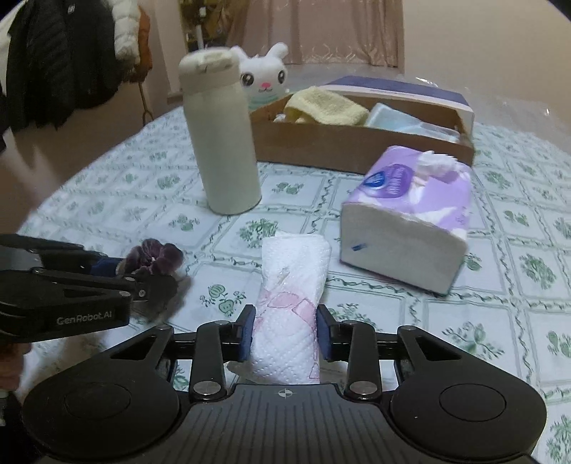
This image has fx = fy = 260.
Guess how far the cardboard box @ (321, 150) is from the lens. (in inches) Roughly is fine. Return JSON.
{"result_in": 13}
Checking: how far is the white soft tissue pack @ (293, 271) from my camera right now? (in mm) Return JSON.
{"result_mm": 149}
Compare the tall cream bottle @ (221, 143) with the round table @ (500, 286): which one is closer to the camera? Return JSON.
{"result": "round table"}
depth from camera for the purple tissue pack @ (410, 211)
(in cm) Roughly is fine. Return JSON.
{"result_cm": 17}
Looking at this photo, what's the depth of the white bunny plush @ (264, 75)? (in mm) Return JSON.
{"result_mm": 451}
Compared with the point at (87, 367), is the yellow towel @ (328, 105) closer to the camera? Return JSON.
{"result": false}
